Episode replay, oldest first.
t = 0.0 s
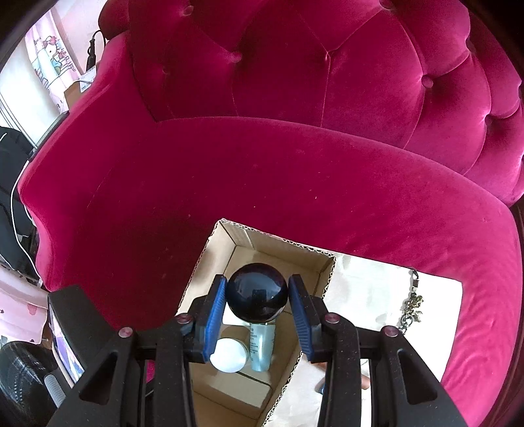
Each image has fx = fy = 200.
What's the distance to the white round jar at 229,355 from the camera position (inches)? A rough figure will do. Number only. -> 7
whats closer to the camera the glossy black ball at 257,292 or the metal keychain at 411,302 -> glossy black ball
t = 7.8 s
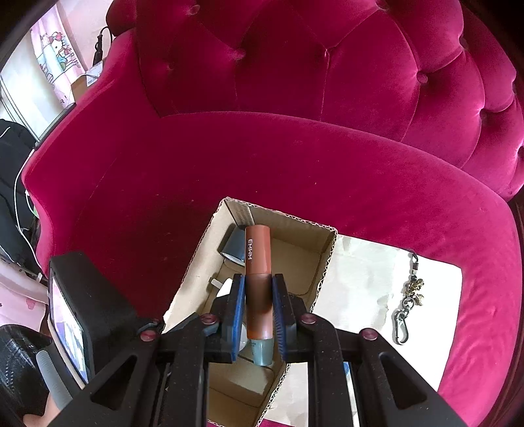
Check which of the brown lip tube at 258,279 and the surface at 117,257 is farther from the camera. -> surface at 117,257
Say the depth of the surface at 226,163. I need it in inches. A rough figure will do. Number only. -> 12
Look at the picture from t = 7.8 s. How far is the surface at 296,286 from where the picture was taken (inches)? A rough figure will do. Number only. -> 9
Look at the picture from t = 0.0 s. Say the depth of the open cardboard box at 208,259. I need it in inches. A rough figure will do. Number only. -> 8
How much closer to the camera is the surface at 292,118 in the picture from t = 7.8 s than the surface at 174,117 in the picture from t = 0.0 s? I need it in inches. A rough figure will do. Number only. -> 3
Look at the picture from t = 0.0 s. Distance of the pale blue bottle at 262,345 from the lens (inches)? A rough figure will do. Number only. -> 7
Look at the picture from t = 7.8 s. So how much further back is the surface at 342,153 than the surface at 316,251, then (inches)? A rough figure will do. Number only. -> 3
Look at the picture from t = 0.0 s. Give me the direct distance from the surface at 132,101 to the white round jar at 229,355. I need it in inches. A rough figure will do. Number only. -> 23
